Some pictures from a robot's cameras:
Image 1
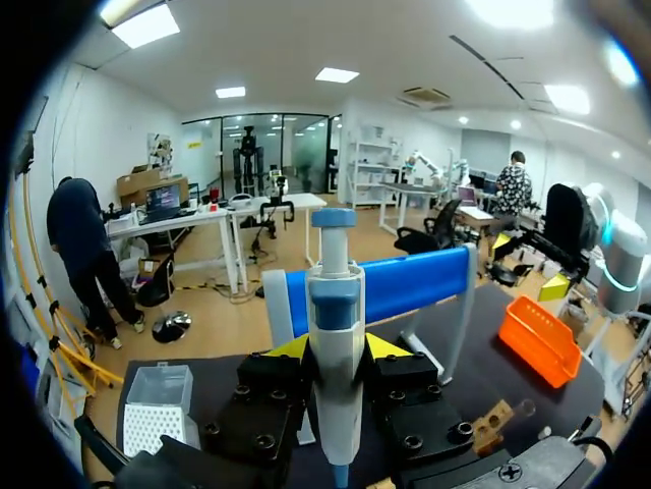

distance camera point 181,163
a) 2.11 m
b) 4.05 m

b

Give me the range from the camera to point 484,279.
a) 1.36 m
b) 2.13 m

b

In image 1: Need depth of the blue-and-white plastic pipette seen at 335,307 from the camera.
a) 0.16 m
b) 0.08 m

b

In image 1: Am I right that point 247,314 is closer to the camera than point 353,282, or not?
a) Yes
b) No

b

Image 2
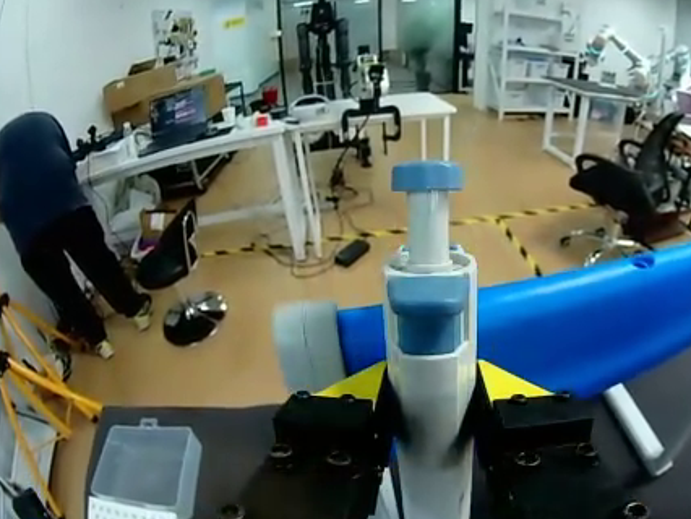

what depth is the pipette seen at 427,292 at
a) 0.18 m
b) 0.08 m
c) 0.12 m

b

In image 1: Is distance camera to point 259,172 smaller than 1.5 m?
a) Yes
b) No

b

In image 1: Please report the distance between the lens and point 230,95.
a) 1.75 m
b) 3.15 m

b

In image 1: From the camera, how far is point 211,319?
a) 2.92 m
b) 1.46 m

b

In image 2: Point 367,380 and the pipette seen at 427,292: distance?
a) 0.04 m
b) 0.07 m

a

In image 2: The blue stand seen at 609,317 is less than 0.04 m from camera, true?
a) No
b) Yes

a

